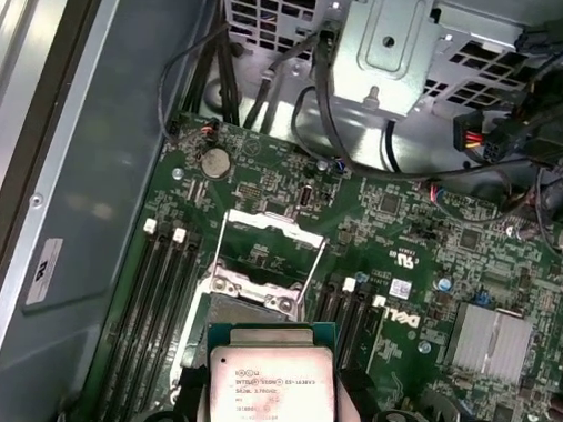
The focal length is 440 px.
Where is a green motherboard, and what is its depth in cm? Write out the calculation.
Position in the image: (398, 275)
Edge pixels: (125, 263), (553, 393)
Span in pixels = √((553 - 125)² + (393 - 263)²) = 447 px
True span ≈ 30.0 cm
Depth = focal length × true span / span in pixels = 440 × 30.0 / 447 = 29.5 cm
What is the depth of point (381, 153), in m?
0.318
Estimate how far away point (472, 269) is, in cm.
29.6
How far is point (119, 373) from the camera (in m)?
0.295
